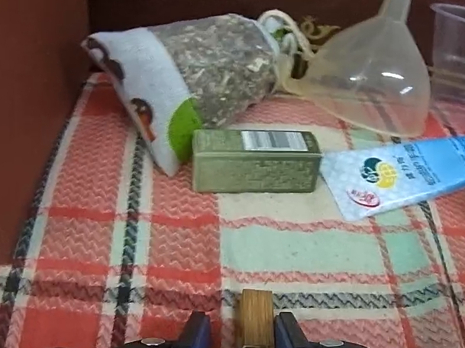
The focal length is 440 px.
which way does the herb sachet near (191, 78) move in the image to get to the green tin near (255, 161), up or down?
Down.
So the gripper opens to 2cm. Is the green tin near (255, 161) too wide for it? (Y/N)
Y.
